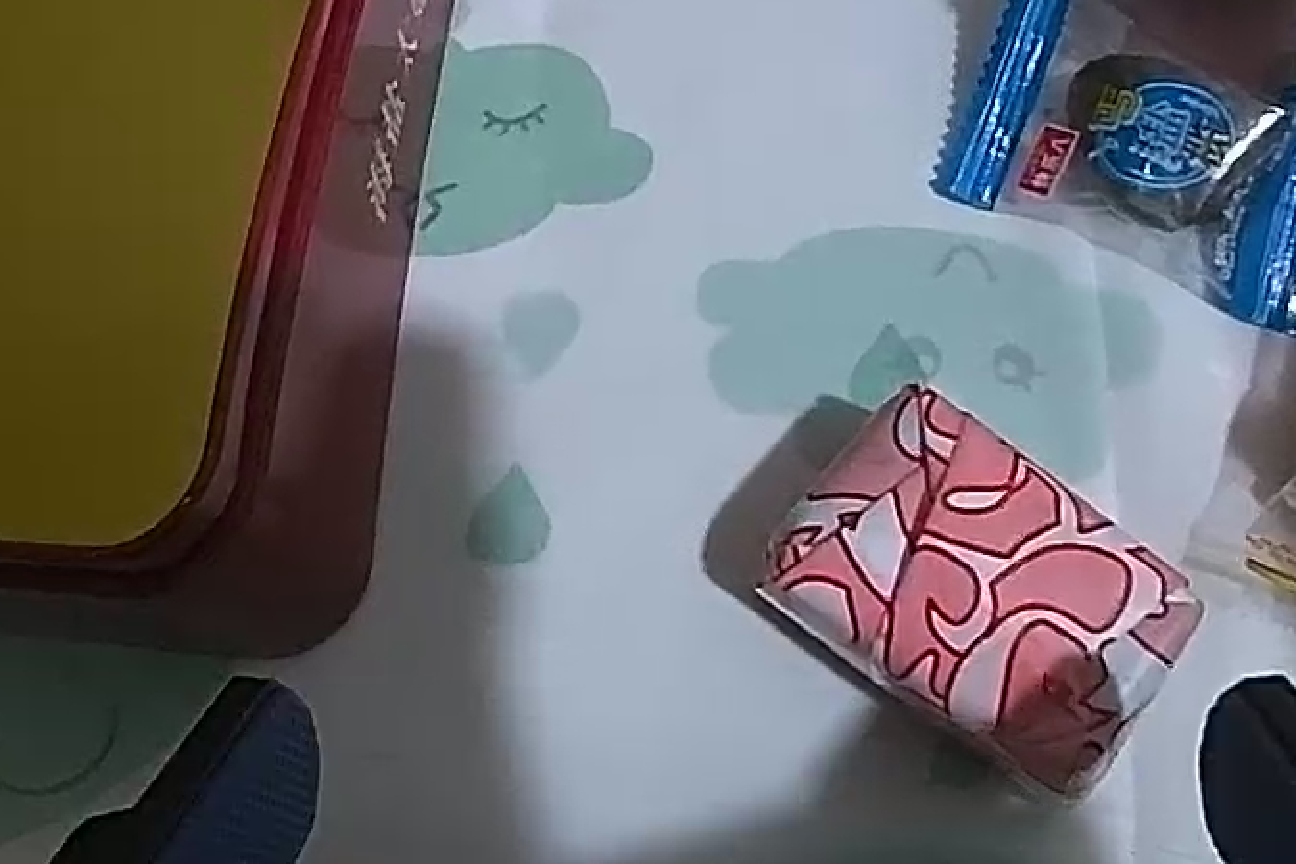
Once the photo is flipped left to right, which side of the frame holds the dark red toffee tin at pixel 310,290, right or left? -> Right.
If the robot must leave behind whichever item appears nearer the bottom of the photo, which of the pink patterned packet at pixel 972,578 or the blue cookie wrapper does it take? -> The blue cookie wrapper.
If the camera turned away from the pink patterned packet at pixel 972,578 by mistake, from which edge of the view would the pink patterned packet at pixel 972,578 leave, left or right? -> Right.
Suppose the picture is shown in a mirror. Does the blue cookie wrapper then appear on the left? -> Yes.
